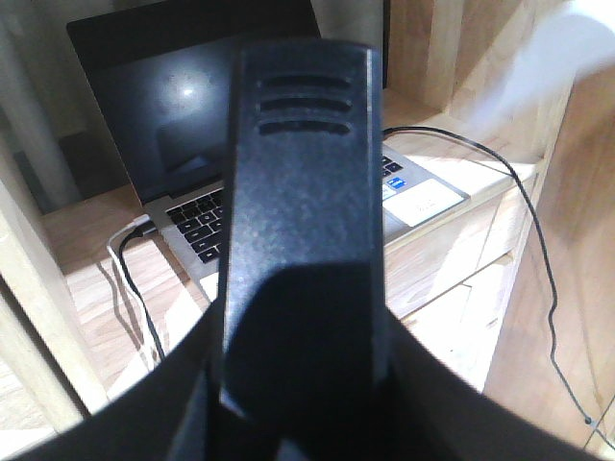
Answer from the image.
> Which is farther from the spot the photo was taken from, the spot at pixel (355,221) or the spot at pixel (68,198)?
The spot at pixel (68,198).
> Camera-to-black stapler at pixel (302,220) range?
About 8.7 cm.
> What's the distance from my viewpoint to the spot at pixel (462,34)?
About 64.3 cm.
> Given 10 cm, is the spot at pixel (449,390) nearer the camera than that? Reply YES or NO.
YES.
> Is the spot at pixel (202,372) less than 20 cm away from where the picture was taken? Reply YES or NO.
YES.
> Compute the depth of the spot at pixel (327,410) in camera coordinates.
About 7.6 cm.
